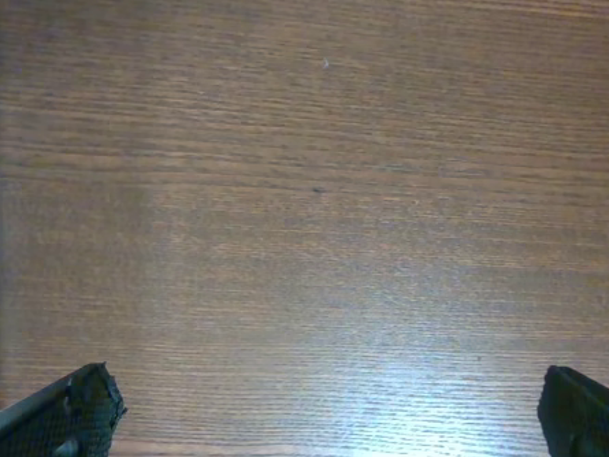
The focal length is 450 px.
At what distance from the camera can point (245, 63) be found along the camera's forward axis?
230 mm

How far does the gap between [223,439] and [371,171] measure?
0.553 feet

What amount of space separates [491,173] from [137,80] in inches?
7.66

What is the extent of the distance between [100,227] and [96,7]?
0.110 meters

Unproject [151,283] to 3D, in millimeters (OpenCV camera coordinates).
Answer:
(-80, 29, 238)

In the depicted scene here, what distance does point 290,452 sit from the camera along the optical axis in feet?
0.821

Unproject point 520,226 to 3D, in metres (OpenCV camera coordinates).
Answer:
(0.122, -0.001, 0.245)

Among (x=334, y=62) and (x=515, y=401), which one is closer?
(x=334, y=62)

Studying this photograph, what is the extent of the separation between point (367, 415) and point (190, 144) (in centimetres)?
17.8

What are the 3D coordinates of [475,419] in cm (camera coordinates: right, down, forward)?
(10.0, 11.1, 25.4)

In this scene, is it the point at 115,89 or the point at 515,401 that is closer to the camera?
the point at 115,89

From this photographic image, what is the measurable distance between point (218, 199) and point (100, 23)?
4.11 inches

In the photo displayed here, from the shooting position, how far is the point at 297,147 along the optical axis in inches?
9.25

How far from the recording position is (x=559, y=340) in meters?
0.253

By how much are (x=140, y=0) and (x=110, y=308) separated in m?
0.158

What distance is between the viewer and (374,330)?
0.246 metres

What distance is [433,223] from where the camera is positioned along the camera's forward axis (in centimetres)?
24.2

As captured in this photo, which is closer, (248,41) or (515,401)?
(248,41)

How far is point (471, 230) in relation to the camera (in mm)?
244

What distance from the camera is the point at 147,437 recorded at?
24.5 centimetres

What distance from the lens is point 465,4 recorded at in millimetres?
233
